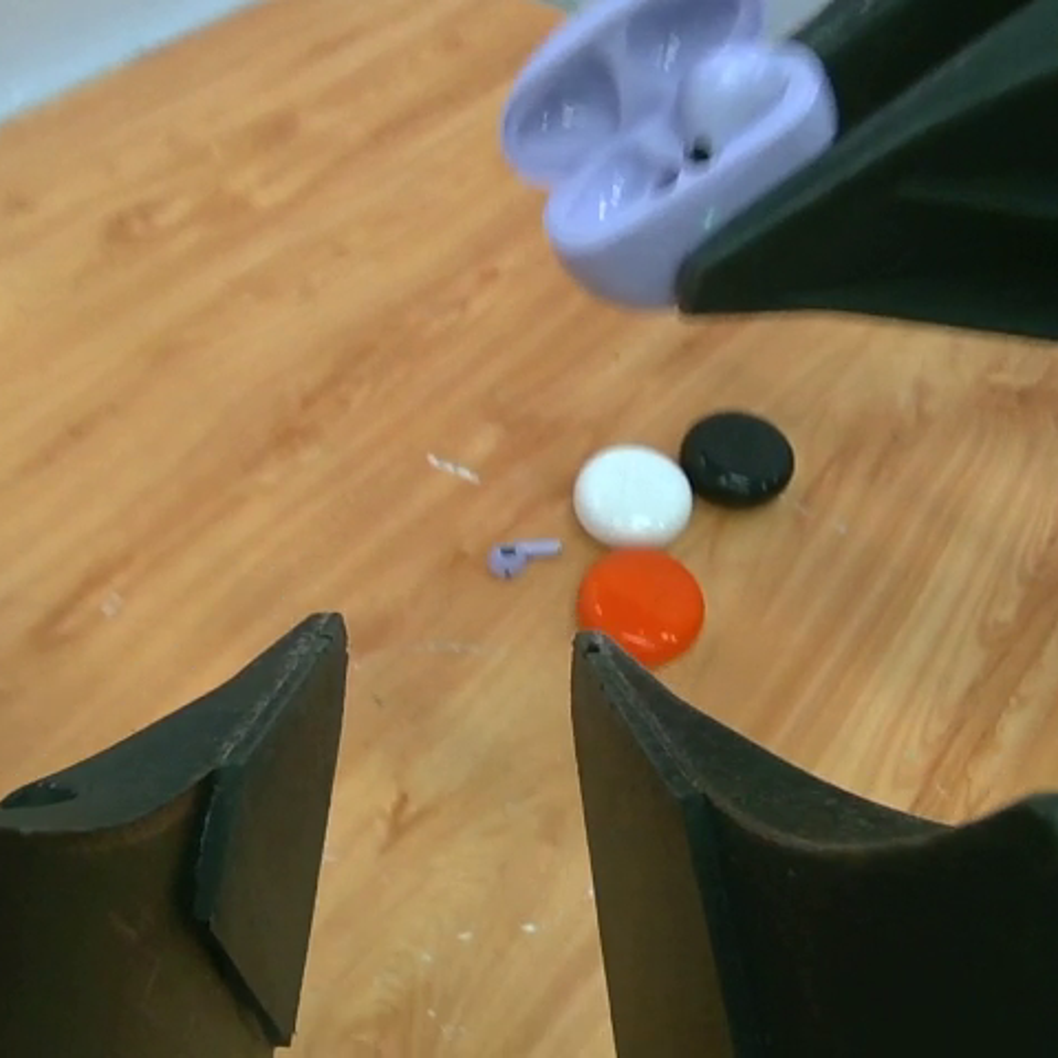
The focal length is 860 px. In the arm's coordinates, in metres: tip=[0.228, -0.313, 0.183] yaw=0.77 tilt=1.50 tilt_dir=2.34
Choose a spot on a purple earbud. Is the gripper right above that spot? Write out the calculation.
Purple earbud: at (510, 560)
Going straight down, the gripper lands at: (458, 893)
Error right in the picture: about 0.018 m
Error up in the picture: about 0.130 m
Picture right, in the arm's axes = (cos(yaw), sin(yaw)) = (cos(0.77), sin(0.77)) = (0.718, 0.696)
Picture up, in the arm's axes = (-sin(yaw), cos(yaw)) = (-0.696, 0.718)
Move = error right * picture right + error up * picture up = 0.018 * (0.718, 0.696) + 0.130 * (-0.696, 0.718) = (-0.078, 0.106) m
Target = tip + move = (0.228, -0.313) + (-0.078, 0.106) = (0.150, -0.207) m
Distance to move = sqrt((-0.078)^2 + 0.106^2) = 0.132 m
Lined up (within 0.02 m)? 0.132 >= 0.02, so no
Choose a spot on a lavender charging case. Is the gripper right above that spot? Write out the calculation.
Lavender charging case: at (598, 115)
Going straight down, the gripper lands at: (458, 893)
Error right in the picture: about 0.024 m
Error up in the picture: about 0.072 m
Picture right, in the arm's axes = (cos(yaw), sin(yaw)) = (cos(0.77), sin(0.77)) = (0.718, 0.696)
Picture up, in the arm's axes = (-sin(yaw), cos(yaw)) = (-0.696, 0.718)
Move = error right * picture right + error up * picture up = 0.024 * (0.718, 0.696) + 0.072 * (-0.696, 0.718) = (-0.033, 0.068) m
Target = tip + move = (0.228, -0.313) + (-0.033, 0.068) = (0.195, -0.245) m
Distance to move = sqrt((-0.033)^2 + 0.068^2) = 0.076 m
Lined up (within 0.02 m)? 0.076 >= 0.02, so no
